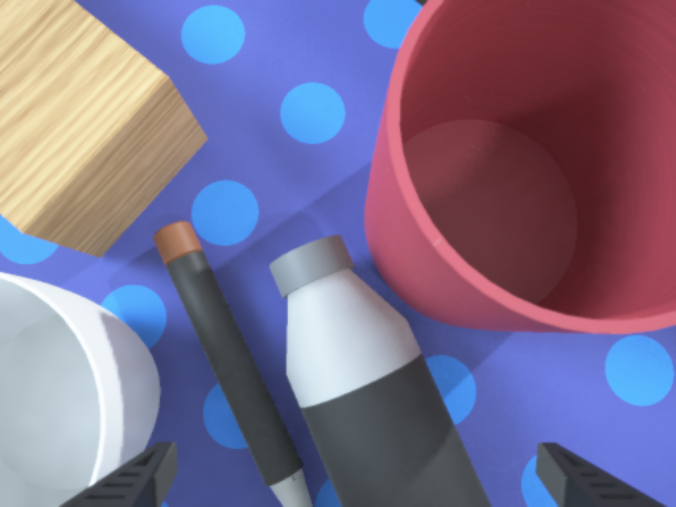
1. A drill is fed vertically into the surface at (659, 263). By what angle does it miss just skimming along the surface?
approx. 1°
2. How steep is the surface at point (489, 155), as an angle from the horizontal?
approx. 0°
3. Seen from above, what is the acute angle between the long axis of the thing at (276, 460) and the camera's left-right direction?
approx. 63°
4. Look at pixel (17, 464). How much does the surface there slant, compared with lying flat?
approx. 1°
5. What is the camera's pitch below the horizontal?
approx. 81°
